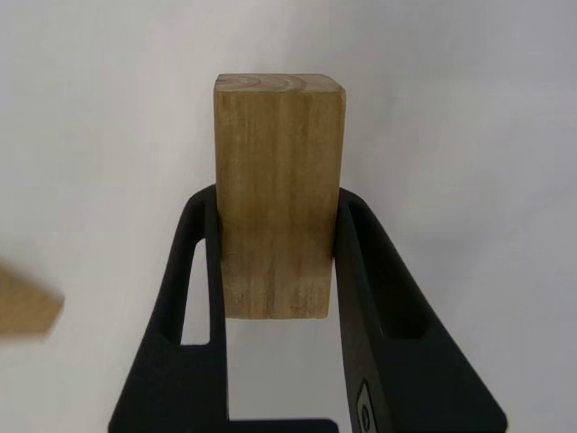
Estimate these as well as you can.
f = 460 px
The spot at pixel column 263, row 278 and the spot at pixel column 13, row 373: which one is nearer to the camera?
A. the spot at pixel column 13, row 373
B. the spot at pixel column 263, row 278
Answer:
B.
How far does the spot at pixel column 60, row 116 lie from the point of view of this shot?
A. 78 millimeters
B. 171 millimeters
C. 375 millimeters
D. 36 millimeters
Answer:
B.
the camera and the spot at pixel column 96, row 90 less than 100 millimeters apart?
A. No
B. Yes
Answer:
A.
Please verify whether the lens is less than 70 millimeters from the spot at pixel column 105, row 41.
A. Yes
B. No
Answer:
B.
distance the spot at pixel column 13, row 373 and the spot at pixel column 473, row 220
A. 226 millimeters
B. 122 millimeters
Answer:
A.
how far away is the spot at pixel column 565, row 158 from the spot at pixel column 263, row 278
A. 216 millimeters
B. 132 millimeters
Answer:
B.
110 millimeters: is the spot at pixel column 565, row 158 farther than that from the camera?
A. Yes
B. No
Answer:
A.
How far does the camera sit from the spot at pixel column 473, row 220?
A. 188 millimeters
B. 404 millimeters
Answer:
A.
